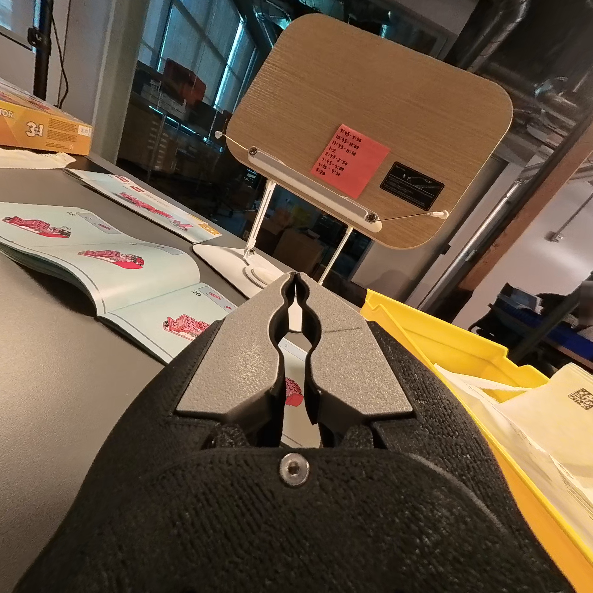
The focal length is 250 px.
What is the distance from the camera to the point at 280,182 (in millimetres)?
352

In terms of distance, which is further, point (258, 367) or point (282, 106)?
point (282, 106)

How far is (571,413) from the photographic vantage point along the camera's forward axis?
167mm

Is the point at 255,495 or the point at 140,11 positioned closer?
the point at 255,495

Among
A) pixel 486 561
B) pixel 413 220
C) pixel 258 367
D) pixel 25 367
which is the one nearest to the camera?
pixel 486 561

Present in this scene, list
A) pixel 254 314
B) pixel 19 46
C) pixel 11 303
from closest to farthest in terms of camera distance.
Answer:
pixel 254 314, pixel 11 303, pixel 19 46

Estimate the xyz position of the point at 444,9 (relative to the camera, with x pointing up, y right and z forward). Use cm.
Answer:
(225.4, 116.6, 195.5)

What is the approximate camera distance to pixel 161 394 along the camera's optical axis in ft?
0.23

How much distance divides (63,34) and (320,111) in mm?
3735

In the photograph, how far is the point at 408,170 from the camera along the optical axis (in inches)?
12.74

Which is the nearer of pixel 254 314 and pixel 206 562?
pixel 206 562

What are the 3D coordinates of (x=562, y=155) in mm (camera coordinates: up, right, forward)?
(1189, 2243, 2098)

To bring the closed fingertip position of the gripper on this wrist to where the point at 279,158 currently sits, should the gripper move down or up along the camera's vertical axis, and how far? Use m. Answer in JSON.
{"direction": "up", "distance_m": 0.184}

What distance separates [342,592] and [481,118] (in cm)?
44.0

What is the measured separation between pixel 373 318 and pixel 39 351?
24.3 cm

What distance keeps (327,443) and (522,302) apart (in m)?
2.43

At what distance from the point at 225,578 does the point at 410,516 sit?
0.104ft

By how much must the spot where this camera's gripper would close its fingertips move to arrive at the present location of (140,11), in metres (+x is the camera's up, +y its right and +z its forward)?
(2.867, -1.580, 2.365)

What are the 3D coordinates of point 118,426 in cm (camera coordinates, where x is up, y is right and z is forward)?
(-3.3, -4.5, 6.3)

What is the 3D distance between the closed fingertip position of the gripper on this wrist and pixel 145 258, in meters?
0.18

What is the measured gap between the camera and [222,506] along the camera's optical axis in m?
0.04

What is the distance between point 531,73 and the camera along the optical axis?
2383 millimetres

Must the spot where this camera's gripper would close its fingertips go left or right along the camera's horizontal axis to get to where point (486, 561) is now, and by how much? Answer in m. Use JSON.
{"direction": "right", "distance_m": 0.030}

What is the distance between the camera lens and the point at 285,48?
1.195ft

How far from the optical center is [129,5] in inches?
95.09

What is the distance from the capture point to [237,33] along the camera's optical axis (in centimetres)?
425.4

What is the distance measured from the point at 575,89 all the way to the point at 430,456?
12.285 ft
